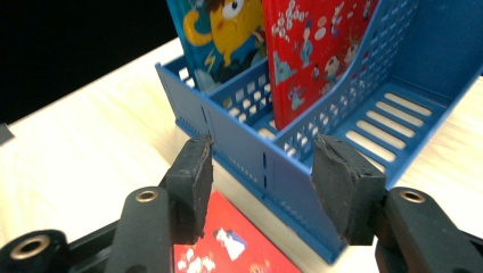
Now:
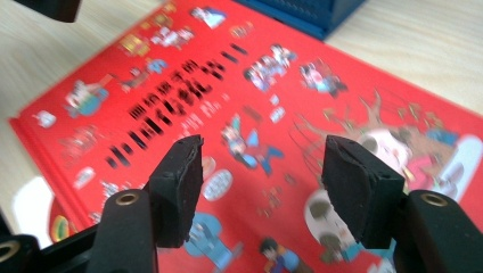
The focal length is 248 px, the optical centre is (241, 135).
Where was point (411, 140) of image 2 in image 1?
out of view
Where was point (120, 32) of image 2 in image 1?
hidden
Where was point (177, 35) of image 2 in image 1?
[201, 262]
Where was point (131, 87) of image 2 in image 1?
out of view
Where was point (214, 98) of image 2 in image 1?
out of view
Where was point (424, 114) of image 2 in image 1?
out of view
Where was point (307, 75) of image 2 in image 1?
out of view
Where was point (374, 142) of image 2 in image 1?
out of view
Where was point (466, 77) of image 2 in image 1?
out of view
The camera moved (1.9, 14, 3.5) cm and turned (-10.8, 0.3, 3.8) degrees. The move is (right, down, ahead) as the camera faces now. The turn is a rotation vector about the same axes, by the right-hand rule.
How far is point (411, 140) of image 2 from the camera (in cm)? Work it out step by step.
Same point in image 1: out of view, so can't triangulate
Depth by eye ≈ 12.0 cm
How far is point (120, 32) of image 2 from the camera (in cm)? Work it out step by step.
Same point in image 1: hidden, so can't triangulate
Depth by eye ≈ 23.7 cm
